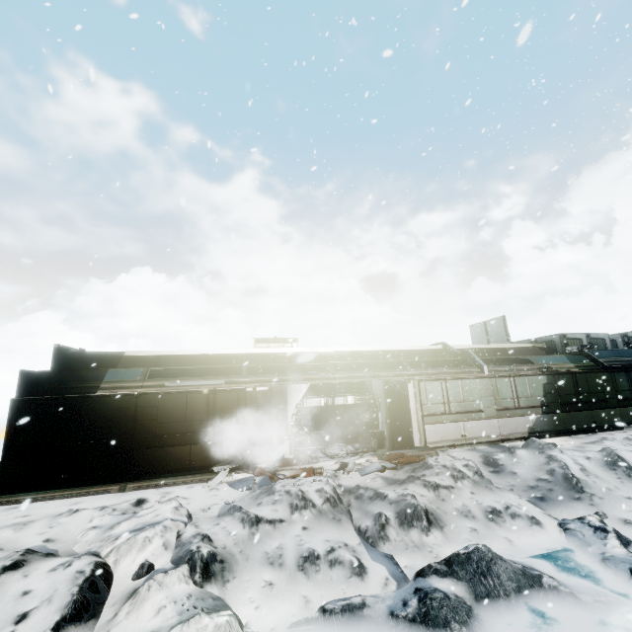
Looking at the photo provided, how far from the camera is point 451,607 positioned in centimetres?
502

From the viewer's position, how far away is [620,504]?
27.6 feet

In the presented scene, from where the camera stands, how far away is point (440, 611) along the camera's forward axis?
4969 mm

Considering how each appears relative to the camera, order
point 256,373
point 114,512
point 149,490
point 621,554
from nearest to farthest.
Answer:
point 621,554, point 114,512, point 149,490, point 256,373

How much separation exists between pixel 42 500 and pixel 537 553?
12768mm

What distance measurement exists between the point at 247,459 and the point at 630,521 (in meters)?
10.8

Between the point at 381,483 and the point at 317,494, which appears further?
the point at 381,483

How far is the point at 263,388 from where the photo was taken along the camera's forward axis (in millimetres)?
12016

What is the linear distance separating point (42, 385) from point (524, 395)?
63.2 ft

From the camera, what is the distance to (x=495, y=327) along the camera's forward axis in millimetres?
23125

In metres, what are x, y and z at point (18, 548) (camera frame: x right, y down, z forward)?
(-5.96, 4.65, 6.32)

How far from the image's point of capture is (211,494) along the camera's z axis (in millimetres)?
9062

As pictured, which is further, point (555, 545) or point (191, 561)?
point (555, 545)

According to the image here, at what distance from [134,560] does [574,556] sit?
902 cm

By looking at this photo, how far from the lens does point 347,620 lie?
16.8ft

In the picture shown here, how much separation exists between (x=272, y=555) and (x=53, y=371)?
10.3m

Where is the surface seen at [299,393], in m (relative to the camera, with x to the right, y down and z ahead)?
(-0.60, 2.84, 11.59)

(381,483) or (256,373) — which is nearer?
(381,483)

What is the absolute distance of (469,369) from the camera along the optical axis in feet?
48.4

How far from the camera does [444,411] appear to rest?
1336 centimetres

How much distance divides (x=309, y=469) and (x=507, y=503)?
5525 mm

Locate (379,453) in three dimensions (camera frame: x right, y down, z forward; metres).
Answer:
(2.32, 5.02, 11.51)

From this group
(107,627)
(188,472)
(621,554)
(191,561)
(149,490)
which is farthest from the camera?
(188,472)
